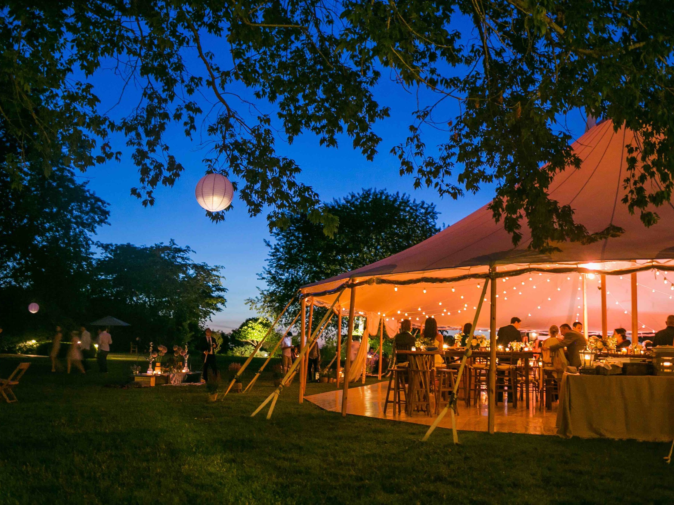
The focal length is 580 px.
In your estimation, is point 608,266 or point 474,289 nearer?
point 608,266

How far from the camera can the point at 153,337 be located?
113 feet

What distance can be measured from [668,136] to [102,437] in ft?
19.6

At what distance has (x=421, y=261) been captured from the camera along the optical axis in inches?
311

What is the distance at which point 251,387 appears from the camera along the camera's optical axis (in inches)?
492

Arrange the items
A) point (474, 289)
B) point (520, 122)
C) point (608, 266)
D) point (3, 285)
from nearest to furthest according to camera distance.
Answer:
point (520, 122) < point (608, 266) < point (474, 289) < point (3, 285)

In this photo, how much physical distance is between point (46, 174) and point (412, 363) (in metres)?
5.48

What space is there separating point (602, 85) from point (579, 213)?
12.4ft

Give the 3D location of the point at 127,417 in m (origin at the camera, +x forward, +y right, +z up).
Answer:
(7.36, -2.66, -2.10)

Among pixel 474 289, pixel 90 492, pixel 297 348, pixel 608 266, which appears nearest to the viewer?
pixel 90 492

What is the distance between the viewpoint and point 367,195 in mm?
25018

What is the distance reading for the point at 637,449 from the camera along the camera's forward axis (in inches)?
220

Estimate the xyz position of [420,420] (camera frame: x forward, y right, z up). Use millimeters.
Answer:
(7705, 1115, -2235)

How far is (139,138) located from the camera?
773cm

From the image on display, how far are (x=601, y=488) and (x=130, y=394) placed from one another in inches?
330

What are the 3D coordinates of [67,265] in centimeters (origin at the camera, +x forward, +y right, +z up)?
(2161, -1005, -50)

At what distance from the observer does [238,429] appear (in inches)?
260

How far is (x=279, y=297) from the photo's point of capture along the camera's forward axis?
23917 mm

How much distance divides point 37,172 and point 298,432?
55.7 ft

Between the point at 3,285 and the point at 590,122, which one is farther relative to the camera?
the point at 3,285

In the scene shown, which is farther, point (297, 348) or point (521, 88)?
point (297, 348)

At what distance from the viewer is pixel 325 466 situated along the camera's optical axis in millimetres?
4793

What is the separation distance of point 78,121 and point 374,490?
18.7 ft
